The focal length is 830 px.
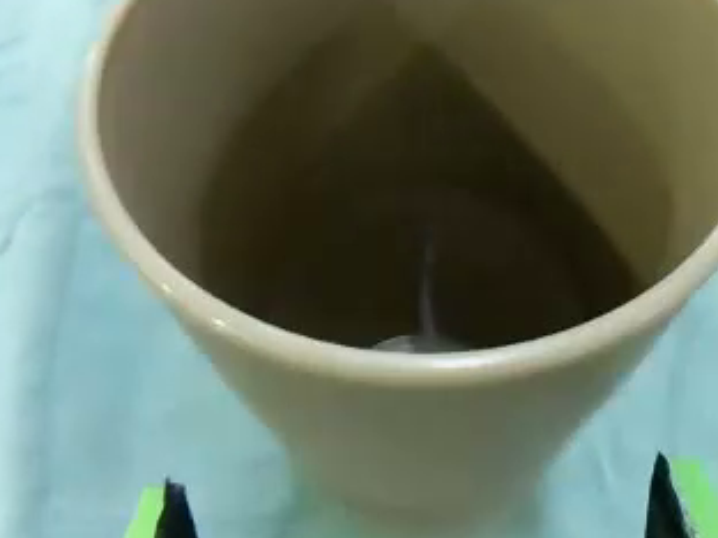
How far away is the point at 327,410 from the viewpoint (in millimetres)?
106

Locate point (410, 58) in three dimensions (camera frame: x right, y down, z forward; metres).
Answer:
(0.009, -0.039, 0.152)

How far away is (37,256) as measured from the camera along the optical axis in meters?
0.278

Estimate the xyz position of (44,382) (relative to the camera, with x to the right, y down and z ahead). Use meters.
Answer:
(-0.101, 0.036, 0.253)

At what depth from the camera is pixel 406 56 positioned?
0.498 feet

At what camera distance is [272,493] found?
235 mm

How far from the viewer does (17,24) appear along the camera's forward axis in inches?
13.51

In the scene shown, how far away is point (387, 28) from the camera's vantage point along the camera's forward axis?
0.147 m

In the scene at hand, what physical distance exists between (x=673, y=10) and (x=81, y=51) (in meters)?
0.276

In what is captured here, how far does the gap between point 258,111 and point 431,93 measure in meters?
0.034

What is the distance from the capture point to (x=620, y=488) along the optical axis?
0.228 meters

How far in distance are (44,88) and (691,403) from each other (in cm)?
27.0

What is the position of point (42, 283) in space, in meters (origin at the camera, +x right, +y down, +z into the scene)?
(-0.108, 0.006, 0.272)

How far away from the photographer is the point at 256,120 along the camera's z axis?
0.149 m

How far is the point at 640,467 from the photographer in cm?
23.1
